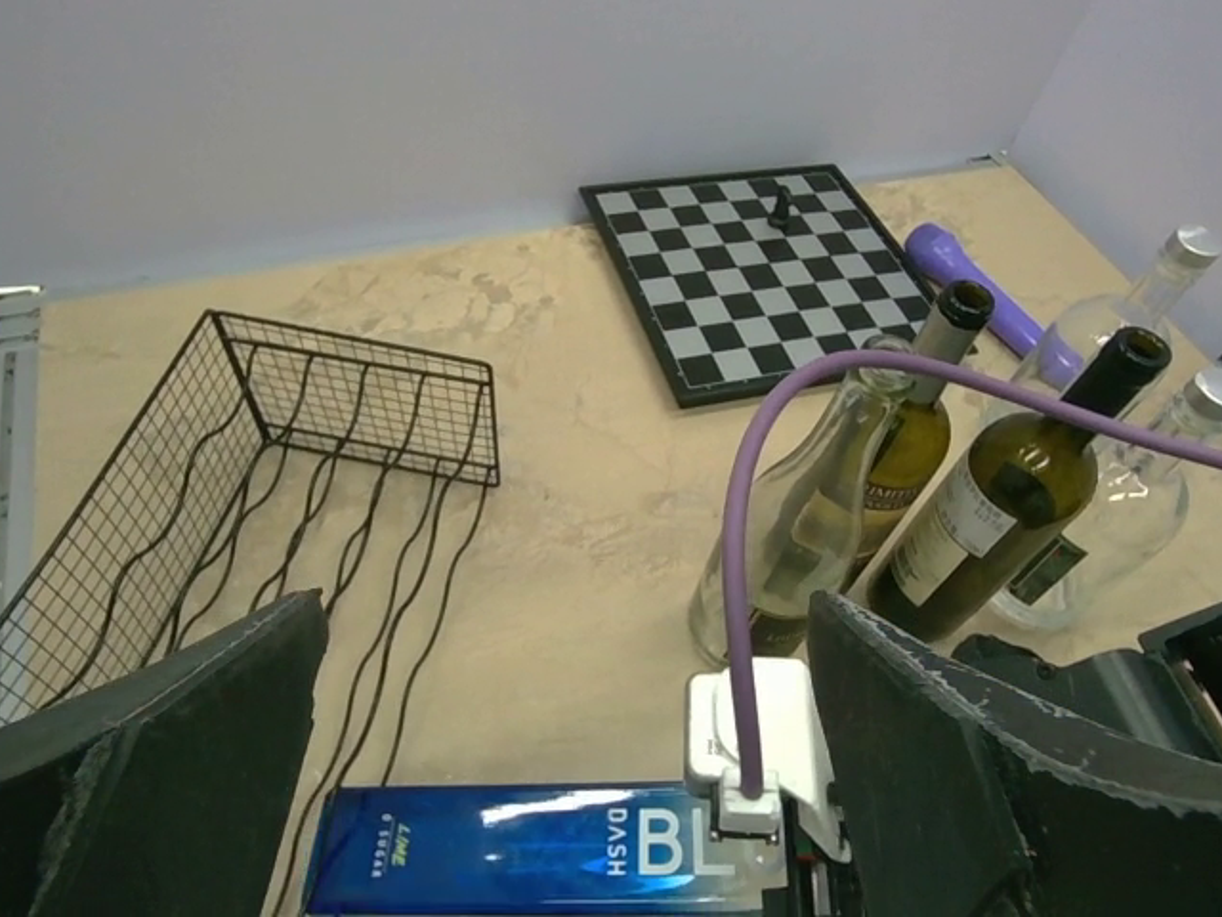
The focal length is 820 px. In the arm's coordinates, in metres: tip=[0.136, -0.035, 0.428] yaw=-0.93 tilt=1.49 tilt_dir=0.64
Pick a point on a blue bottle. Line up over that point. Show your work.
Blue bottle: pixel (533, 851)
Going straight down, the gripper lands at: (526, 889)
Error right in the image ≈ 0.003 m
Error up in the image ≈ 0.017 m
Image right, in the arm's axes = (cos(yaw), sin(yaw)) = (cos(-0.93), sin(-0.93)) = (0.598, -0.802)
Image up, in the arm's axes = (-sin(yaw), cos(yaw)) = (0.802, 0.598)
Move = error right × image right + error up × image up = 0.003 × (0.598, -0.802) + 0.017 × (0.802, 0.598) = (0.015, 0.008) m
Goal = tip + move = (0.136, -0.035) + (0.015, 0.008) = (0.151, -0.027) m
Distance to move = √(0.015² + 0.008²) = 0.017 m
Lined up before the move (within 0.02 m)? 0.017 < 0.02, so yes
